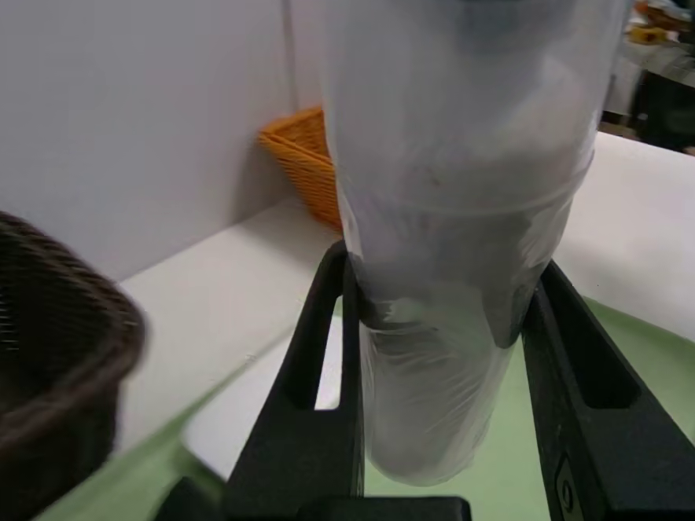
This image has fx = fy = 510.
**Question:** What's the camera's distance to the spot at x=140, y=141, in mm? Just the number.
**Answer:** 415

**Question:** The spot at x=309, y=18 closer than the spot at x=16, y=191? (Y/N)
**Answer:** N

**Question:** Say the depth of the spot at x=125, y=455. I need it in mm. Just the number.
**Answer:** 293

